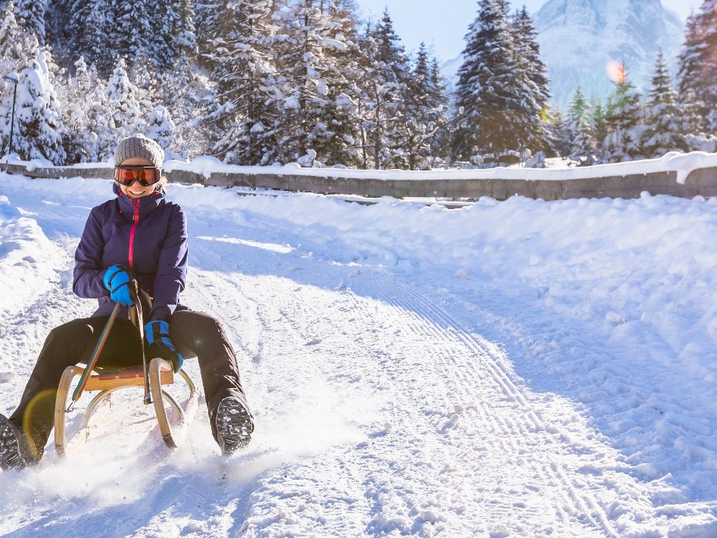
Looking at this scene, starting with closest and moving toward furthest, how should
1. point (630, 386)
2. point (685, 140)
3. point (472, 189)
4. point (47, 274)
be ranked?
point (630, 386), point (47, 274), point (472, 189), point (685, 140)

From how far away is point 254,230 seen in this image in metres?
11.4

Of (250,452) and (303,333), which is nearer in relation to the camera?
(250,452)

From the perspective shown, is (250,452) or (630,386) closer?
(250,452)

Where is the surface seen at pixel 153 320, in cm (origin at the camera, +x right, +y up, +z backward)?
(-107, -27, -326)

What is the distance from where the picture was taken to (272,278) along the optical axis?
7.35 metres

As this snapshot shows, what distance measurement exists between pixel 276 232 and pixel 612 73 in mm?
44765

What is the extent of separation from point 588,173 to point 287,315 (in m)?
5.55

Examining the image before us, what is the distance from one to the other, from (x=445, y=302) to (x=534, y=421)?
9.18 ft

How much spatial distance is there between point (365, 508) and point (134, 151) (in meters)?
2.22

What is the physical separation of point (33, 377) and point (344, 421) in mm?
1637

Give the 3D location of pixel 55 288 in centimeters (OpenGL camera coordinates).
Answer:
(-321, -20, -654)

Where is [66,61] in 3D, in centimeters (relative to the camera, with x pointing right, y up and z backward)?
(-2640, 1871, -5544)

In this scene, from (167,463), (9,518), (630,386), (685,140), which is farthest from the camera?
(685,140)

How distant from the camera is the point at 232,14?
2272 centimetres

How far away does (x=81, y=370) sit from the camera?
3072mm

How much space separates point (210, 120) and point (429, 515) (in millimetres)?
22336

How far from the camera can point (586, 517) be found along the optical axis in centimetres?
263

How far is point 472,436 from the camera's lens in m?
3.37

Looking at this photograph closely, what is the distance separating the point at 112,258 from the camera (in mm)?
3465

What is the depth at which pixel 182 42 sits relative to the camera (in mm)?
55202

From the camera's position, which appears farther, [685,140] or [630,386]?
[685,140]

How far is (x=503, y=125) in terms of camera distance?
31.1 meters
